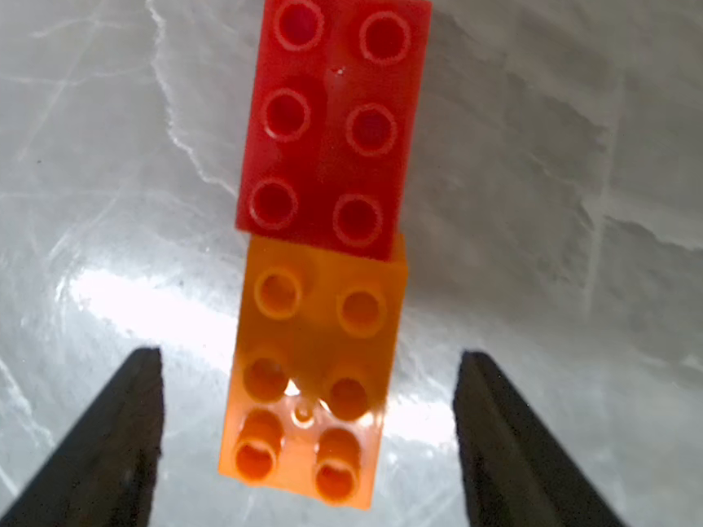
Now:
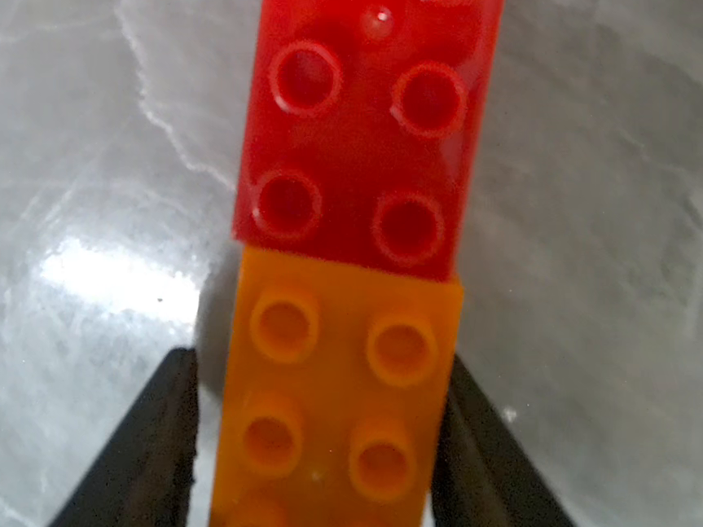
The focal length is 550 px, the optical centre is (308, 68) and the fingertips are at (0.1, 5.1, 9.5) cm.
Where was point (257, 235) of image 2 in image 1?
[252, 226]
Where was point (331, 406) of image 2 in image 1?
[311, 352]
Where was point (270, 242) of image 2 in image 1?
[262, 231]
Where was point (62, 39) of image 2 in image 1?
[111, 83]
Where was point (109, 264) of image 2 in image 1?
[143, 254]
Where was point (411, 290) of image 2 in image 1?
[366, 266]
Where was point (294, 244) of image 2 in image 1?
[278, 232]
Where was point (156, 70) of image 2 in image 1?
[181, 106]
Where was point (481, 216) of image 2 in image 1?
[425, 218]
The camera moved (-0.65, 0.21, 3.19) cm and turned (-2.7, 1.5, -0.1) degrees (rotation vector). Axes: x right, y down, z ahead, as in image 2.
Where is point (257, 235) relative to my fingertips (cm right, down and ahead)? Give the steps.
Match in image 1: (252, 226)
Lens distortion: small, but non-square pixels can throw off triangulation
Estimated depth ≈ 7.6 cm
Right of the camera = (x - centre x) · depth / focal length = (257 - 308) · 7.6 / 550 = -0.7 cm
Down from the camera = (y - centre y) · depth / focal length = (235 - 68) · 7.6 / 550 = 2.3 cm
Offset = (right, down, depth) - fingertips = (-0.7, 2.3, 7.6) - (0.1, 5.1, 9.5) = (-0.8, -2.8, -1.9) cm
Would the fingertips close on that exact spot? no
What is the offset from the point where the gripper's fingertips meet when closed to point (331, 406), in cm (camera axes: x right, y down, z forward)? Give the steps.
Match in image 1: (311, 352)
Lens distortion: small
With the camera's turn undone = (311, 352) rotated by (2.7, -1.5, 0.1) degrees = (296, 320)
Disparity in y = 320 - 406 = -86 px
Pixels from centre = 320 - 68 = 252 px
Depth = (focal length · move down - pixels from centre · move ahead) / disparity = (550 · 0.21 - 252 · 3.19) / (-86) = (115.5 - 803.88) / (-86) = -688.38 / (-86) = 8.0 cm
Right of the camera ≈ 0.3 cm
Down from the camera ≈ 4.6 cm
Offset = (right, down, depth) - fingertips = (0.3, 4.6, 8.0) - (0.1, 5.1, 9.5) = (0.2, -0.5, -1.5) cm
Would the fingertips close on that exact spot? maybe
